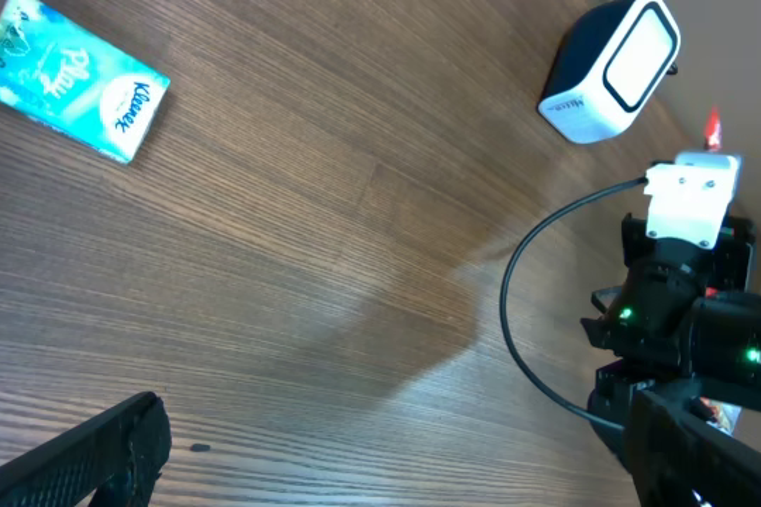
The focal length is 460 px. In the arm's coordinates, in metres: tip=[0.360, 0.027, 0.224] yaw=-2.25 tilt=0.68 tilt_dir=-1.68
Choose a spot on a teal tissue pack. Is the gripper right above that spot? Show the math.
Teal tissue pack: at (47, 68)
Spot straight below the gripper: (183, 270)
Offset right in the image: about -0.063 m
Offset up in the image: about 0.107 m
Image right, in the arm's axes = (cos(yaw), sin(yaw)) = (cos(-2.25), sin(-2.25)) = (-0.628, -0.778)
Image up, in the arm's axes = (-sin(yaw), cos(yaw)) = (0.778, -0.628)
Move = offset right * image right + offset up * image up = -0.063 * (-0.628, -0.778) + 0.107 * (0.778, -0.628) = (0.123, -0.018) m
New position = tip + move = (0.360, 0.027) + (0.123, -0.018) = (0.483, 0.009) m
Distance to move = sqrt(0.123^2 + (-0.018)^2) = 0.124 m
Lined up (within 0.02 m)? 0.124 >= 0.02, so no
